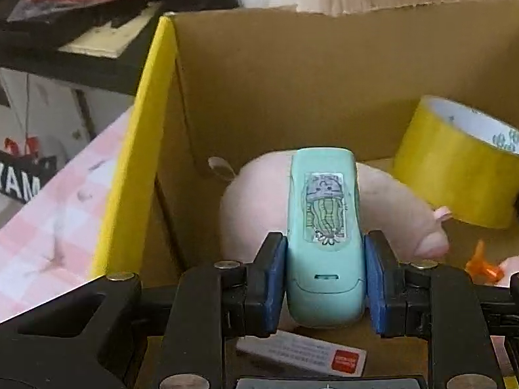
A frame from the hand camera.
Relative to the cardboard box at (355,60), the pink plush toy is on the left in the image.
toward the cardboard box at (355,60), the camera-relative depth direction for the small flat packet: farther
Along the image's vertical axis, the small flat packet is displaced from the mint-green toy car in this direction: down.
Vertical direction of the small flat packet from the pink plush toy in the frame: down
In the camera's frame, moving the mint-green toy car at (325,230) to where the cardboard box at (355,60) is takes 0.016 meters to the right, 0.069 meters up and 0.137 meters forward.
